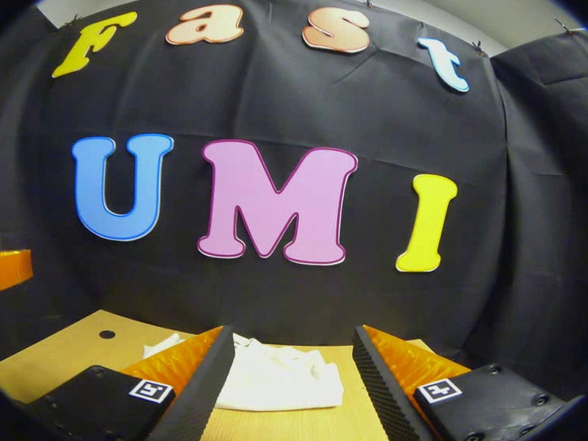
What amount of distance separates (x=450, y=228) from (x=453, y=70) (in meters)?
0.63

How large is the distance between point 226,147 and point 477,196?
2.399 ft

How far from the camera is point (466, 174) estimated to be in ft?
2.00

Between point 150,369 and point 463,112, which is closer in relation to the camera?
point 150,369

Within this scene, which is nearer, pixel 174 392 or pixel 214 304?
pixel 174 392

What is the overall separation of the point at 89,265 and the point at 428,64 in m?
1.27

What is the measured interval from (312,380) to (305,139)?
627 millimetres

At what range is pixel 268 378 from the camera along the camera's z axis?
0.47 m

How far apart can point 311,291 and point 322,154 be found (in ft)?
1.25

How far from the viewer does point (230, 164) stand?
534mm

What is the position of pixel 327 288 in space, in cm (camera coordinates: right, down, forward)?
(8.5, 19.5, 61.5)

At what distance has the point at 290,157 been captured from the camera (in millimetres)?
550

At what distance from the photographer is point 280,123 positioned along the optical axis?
54.4cm

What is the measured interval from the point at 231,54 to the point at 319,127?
34.7 cm

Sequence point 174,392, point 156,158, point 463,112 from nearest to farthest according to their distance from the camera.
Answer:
1. point 174,392
2. point 156,158
3. point 463,112

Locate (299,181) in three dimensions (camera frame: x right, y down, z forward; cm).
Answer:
(1.1, -9.7, 55.3)

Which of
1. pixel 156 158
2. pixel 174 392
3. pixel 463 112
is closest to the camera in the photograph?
pixel 174 392

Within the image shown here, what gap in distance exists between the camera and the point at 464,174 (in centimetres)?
60.8

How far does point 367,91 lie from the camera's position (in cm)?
56.1

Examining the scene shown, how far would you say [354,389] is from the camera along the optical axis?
450 mm

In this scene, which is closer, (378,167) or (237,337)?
(378,167)

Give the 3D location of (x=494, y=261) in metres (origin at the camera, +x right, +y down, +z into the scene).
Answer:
(0.700, 0.161, 0.659)

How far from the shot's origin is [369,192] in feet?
1.89
